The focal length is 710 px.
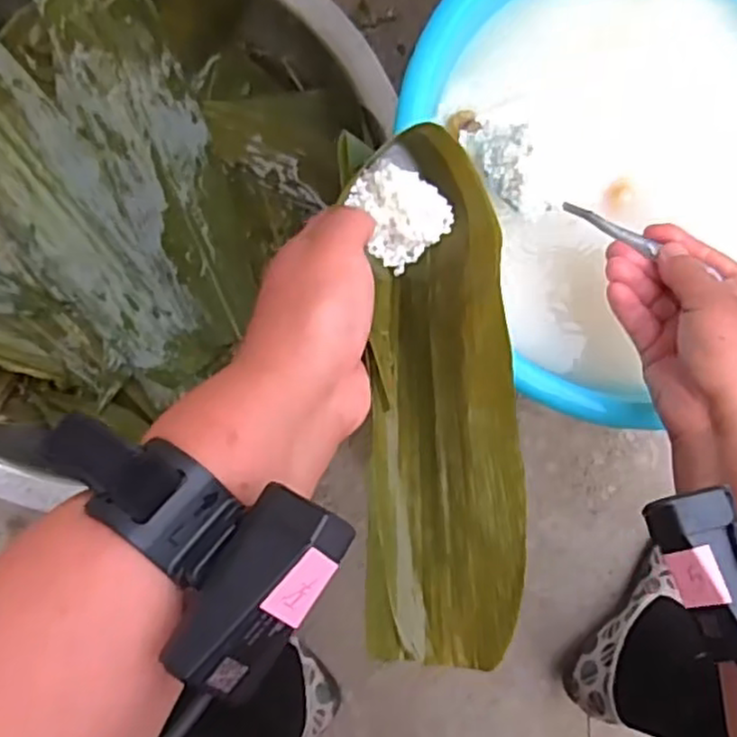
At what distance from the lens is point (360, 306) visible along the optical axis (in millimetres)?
312

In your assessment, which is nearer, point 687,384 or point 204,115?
point 687,384

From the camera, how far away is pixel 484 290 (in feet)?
1.15

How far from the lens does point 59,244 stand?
2.059 feet

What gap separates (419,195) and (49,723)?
278mm

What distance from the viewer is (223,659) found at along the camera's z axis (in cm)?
23.5

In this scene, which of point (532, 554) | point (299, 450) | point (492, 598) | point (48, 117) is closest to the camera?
point (299, 450)

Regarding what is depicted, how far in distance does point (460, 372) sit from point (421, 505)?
0.07 m

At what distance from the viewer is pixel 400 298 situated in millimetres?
389

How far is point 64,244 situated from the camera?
62.9 centimetres

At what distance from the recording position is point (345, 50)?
1.873ft

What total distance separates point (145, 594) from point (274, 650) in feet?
0.16

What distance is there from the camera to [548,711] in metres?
0.74

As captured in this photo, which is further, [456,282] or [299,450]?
[456,282]

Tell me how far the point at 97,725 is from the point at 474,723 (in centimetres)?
59.8

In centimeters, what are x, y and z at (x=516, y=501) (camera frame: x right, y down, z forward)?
(7.0, 6.3, 33.0)

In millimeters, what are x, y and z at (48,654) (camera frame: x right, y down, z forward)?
(-100, 90, 233)

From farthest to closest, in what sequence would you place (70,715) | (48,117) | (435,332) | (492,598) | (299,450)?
(48,117) → (435,332) → (492,598) → (299,450) → (70,715)

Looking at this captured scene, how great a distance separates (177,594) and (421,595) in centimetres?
12.4

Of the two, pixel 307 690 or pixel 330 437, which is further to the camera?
pixel 307 690

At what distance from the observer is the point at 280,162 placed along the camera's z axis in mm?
663

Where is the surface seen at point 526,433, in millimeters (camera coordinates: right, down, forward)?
(164, 68, 725)

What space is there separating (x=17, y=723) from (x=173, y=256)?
471 millimetres
